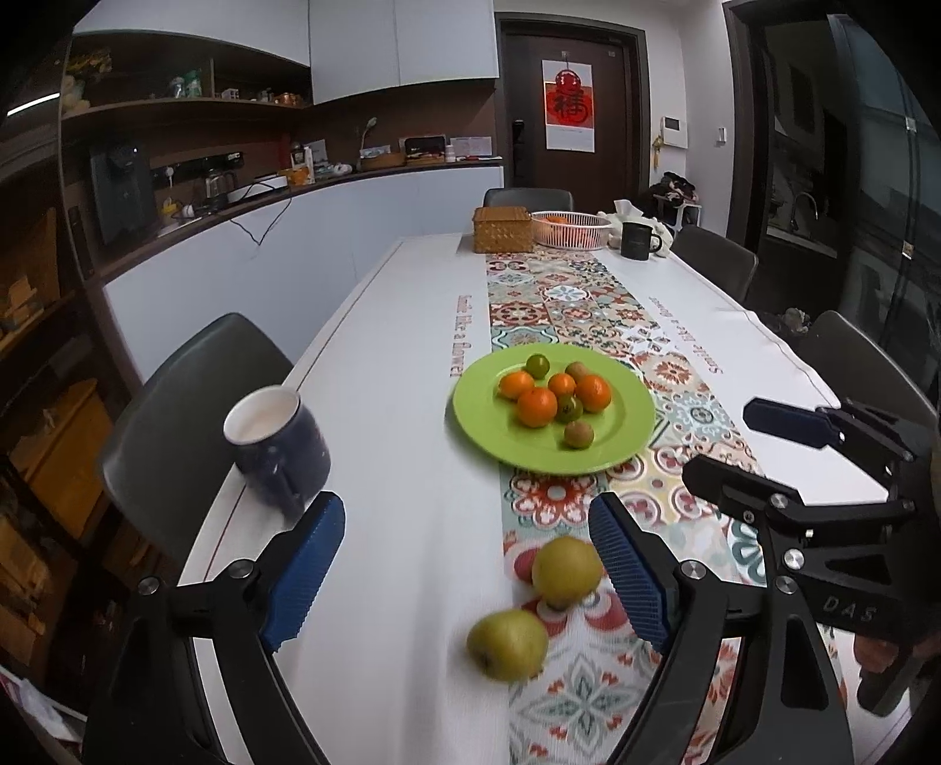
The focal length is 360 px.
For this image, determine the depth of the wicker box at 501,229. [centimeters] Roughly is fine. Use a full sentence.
The wicker box at 501,229 lies at roughly 86 centimeters from the camera.
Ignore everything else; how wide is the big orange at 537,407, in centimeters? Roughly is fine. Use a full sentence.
The big orange at 537,407 is approximately 4 centimeters in width.
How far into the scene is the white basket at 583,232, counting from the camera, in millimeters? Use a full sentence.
In camera coordinates, the white basket at 583,232 has a depth of 863 millimeters.
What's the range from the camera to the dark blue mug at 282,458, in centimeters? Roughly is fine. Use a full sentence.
The dark blue mug at 282,458 has a depth from the camera of 26 centimeters.
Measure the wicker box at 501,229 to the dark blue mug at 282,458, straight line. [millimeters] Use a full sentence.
The vector from the wicker box at 501,229 to the dark blue mug at 282,458 has a length of 802 millimeters.
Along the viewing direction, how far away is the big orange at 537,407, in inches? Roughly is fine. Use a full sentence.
The distance from the camera to the big orange at 537,407 is 14 inches.
